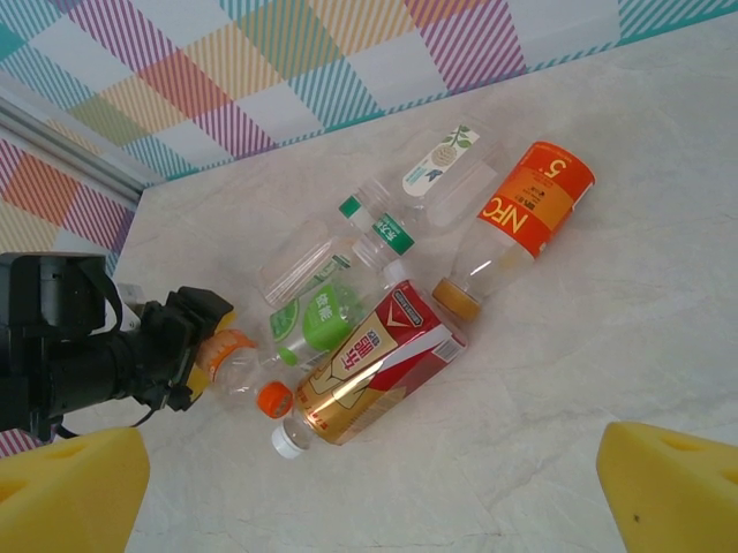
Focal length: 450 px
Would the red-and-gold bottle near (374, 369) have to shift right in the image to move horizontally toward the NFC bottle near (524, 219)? Yes
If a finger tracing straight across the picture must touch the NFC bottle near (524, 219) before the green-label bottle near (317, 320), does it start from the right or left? Right
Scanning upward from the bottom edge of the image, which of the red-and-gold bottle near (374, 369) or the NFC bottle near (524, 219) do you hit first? The red-and-gold bottle
